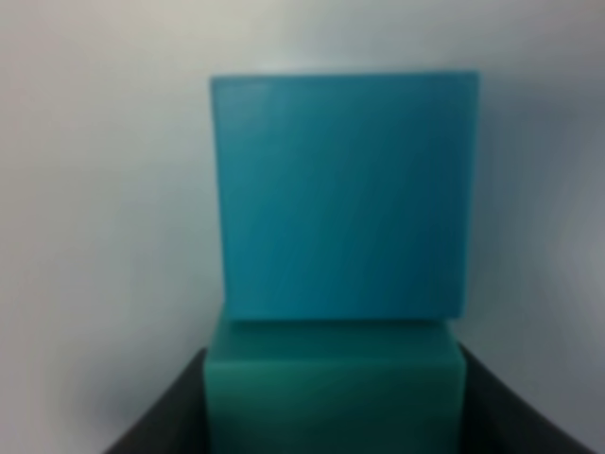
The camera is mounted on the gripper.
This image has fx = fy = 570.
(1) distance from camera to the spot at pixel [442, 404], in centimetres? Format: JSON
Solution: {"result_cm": 10.3}
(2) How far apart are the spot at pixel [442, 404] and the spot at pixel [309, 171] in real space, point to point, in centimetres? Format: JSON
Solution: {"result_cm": 4.8}
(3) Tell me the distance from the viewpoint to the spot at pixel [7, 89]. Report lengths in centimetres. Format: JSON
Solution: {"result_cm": 12.3}
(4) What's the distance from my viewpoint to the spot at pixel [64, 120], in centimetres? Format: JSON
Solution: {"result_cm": 12.5}
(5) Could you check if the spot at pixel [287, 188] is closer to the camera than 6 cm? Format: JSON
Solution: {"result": false}
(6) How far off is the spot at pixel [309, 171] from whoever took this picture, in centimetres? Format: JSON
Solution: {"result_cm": 9.6}
